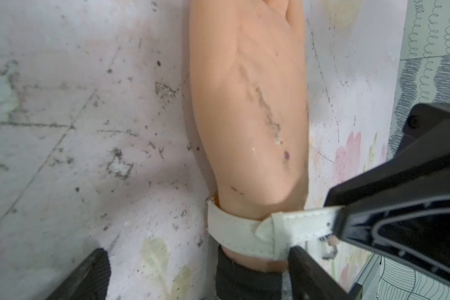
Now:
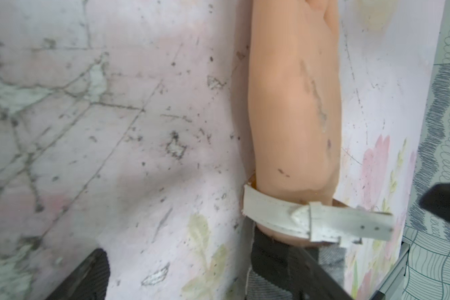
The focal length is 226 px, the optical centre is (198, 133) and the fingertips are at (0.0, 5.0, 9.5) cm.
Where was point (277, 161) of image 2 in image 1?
[229, 178]
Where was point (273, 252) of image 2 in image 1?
[235, 277]
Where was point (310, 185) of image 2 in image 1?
[269, 201]
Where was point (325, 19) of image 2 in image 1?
[286, 18]
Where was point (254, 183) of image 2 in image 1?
[216, 199]
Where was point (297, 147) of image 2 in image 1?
[248, 163]
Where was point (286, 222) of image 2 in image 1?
[249, 240]
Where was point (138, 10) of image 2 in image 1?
[57, 8]
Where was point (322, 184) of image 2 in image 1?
[282, 198]
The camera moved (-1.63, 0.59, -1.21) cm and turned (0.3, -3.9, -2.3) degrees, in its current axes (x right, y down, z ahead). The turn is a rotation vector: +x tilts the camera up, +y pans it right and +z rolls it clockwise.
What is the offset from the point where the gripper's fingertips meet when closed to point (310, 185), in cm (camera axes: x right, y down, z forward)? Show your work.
Match in image 1: (269, 201)
Lens distortion: small
With the camera's turn undone = (269, 201) rotated by (-0.3, 3.9, 2.3) degrees = (284, 207)
Disparity in x = 284 − 310 = -26 px
Pixels from centre = 284 − 198 = 86 px
Depth = (focal length × move right − pixels from centre × move ahead) ÷ disparity = (226 × (-1.63) − 86 × (-1.21)) ÷ (-26) = (-368.38 − (-104.06)) ÷ (-26) = -264.32 ÷ (-26) = 10.2 cm
Right of the camera ≈ 5.1 cm
Down from the camera ≈ 2.2 cm
Offset = (right, down, depth) − fingertips = (5.1, 2.2, 10.2) − (0.0, 5.0, 9.5) = (5.1, -2.8, 0.7) cm
If I closed now, would that point be between the fingertips? no
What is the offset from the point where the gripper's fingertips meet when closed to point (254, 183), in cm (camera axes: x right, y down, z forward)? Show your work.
Match in image 1: (216, 199)
Lens distortion: small
With the camera's turn undone = (216, 199) rotated by (-0.3, 3.9, 2.3) degrees = (229, 202)
Disparity in x = 229 − 254 = -25 px
Pixels from centre = 229 − 198 = 31 px
Depth = (focal length × move right − pixels from centre × move ahead) ÷ disparity = (226 × (-1.63) − 31 × (-1.21)) ÷ (-25) = (-368.38 − (-37.51)) ÷ (-25) = -330.87 ÷ (-25) = 13.2 cm
Right of the camera ≈ 3.3 cm
Down from the camera ≈ 2.7 cm
Offset = (right, down, depth) − fingertips = (3.3, 2.7, 13.2) − (0.0, 5.0, 9.5) = (3.3, -2.3, 3.7) cm
If I closed now, would that point be between the fingertips? no
